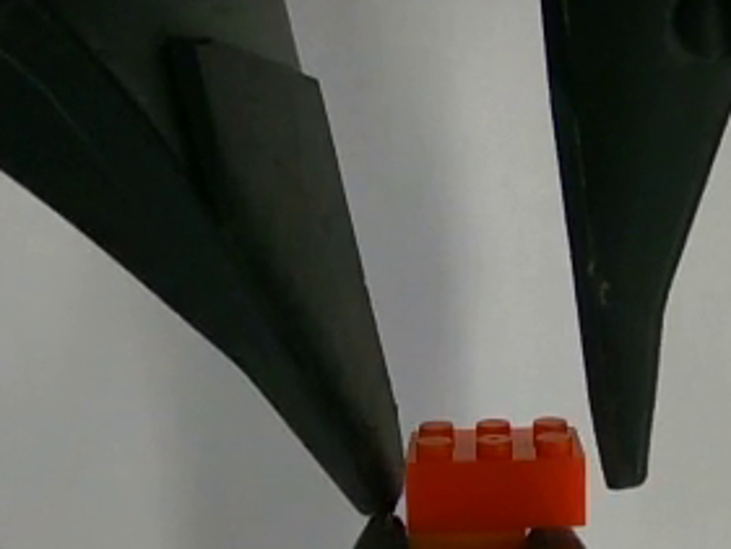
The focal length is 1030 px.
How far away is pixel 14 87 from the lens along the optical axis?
90mm

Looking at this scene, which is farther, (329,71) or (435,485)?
(329,71)

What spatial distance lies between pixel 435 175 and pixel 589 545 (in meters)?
0.14

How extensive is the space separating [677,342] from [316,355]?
24.4 centimetres

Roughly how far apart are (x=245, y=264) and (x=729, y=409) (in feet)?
0.86

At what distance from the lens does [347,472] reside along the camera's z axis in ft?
0.46

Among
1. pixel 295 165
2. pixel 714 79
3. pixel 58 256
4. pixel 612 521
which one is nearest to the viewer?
pixel 714 79

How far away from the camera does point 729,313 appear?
342 millimetres

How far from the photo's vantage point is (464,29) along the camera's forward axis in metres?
0.38

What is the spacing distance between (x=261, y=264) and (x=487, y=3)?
0.958ft

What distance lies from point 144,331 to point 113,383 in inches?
0.77

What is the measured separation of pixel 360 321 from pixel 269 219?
0.03 m

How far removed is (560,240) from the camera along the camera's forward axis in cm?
35.2

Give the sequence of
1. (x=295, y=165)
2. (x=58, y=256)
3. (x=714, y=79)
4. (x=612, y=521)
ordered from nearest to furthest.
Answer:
1. (x=714, y=79)
2. (x=295, y=165)
3. (x=612, y=521)
4. (x=58, y=256)

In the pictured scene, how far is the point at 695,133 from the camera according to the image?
0.10 m

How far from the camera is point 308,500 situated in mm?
325

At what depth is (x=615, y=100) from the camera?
0.10 meters

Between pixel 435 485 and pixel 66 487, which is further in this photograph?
pixel 66 487

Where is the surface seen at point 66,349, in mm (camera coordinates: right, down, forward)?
(-96, 25, 343)

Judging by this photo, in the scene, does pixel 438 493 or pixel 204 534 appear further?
pixel 204 534

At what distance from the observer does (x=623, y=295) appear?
0.12 m

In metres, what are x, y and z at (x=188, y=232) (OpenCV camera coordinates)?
(-0.018, -0.004, 0.107)

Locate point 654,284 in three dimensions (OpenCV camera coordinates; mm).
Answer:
(33, 1, 115)
